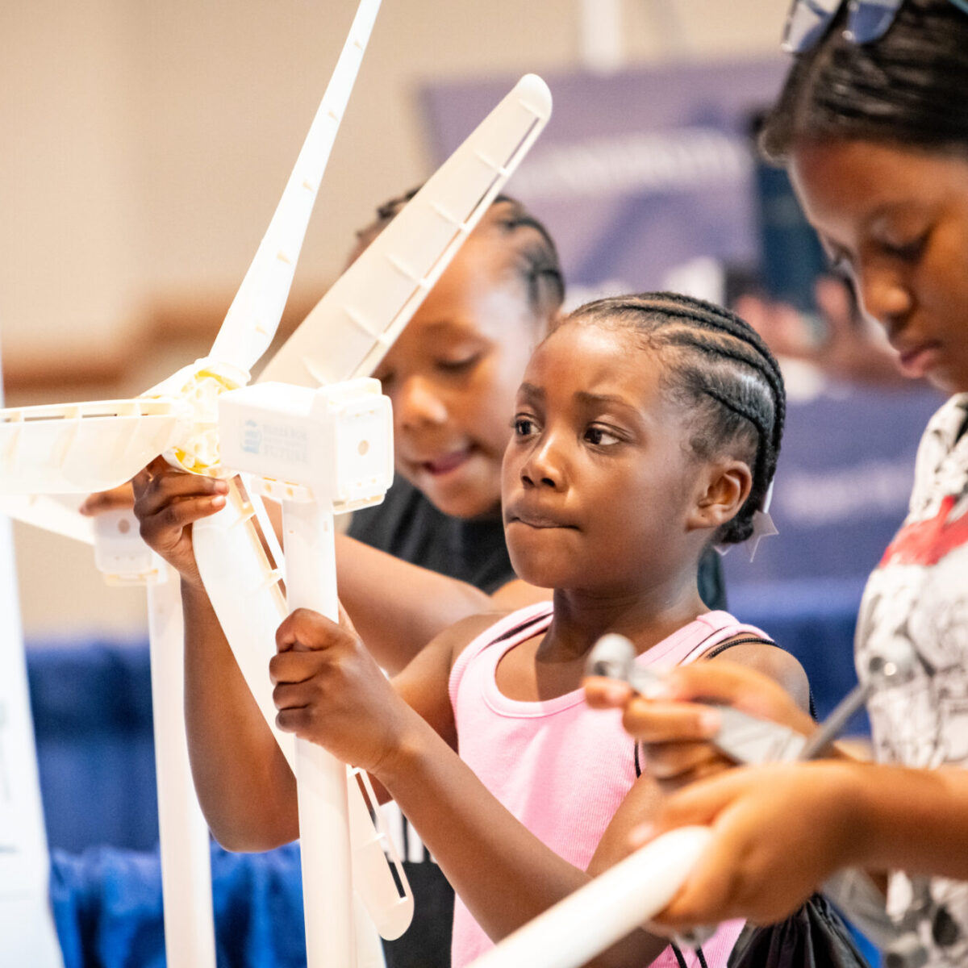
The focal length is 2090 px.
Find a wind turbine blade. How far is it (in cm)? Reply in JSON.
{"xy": [410, 248], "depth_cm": 139.7}
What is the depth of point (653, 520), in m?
1.34
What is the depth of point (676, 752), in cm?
108.6
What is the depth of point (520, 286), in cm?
178.8
